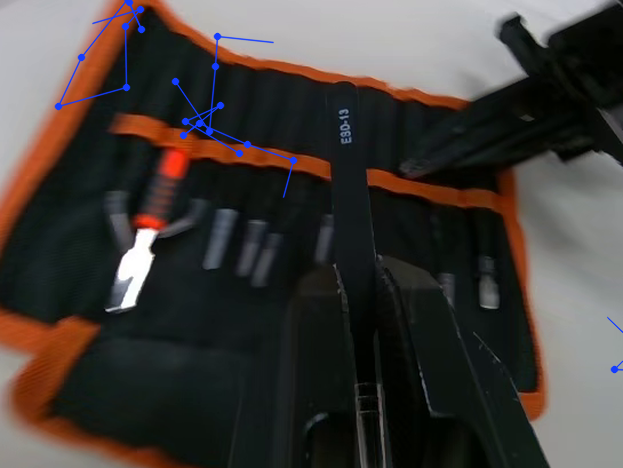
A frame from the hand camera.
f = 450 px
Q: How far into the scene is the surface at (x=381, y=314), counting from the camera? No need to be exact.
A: Roughly 0.08 meters from the viewpoint.
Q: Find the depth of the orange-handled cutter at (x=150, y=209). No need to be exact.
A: Somewhere near 0.18 meters.
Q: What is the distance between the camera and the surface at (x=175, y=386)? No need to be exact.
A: 0.15 meters or so.
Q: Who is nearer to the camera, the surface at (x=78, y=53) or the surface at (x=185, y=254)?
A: The surface at (x=185, y=254), it seems.
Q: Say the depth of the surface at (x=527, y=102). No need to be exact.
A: 0.20 meters, roughly.
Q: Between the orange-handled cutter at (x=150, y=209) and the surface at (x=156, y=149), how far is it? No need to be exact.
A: Around 0.03 meters.
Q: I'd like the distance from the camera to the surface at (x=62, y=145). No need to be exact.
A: 0.18 meters from the camera.
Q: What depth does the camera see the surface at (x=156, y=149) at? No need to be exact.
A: I'd say 0.19 meters.
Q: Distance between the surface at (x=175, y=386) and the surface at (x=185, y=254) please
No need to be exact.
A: The distance is about 0.05 meters.
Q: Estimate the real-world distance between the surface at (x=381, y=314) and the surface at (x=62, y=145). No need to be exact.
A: Approximately 0.16 meters.
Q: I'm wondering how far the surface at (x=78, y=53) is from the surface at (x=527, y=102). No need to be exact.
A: It comes to 0.21 meters.
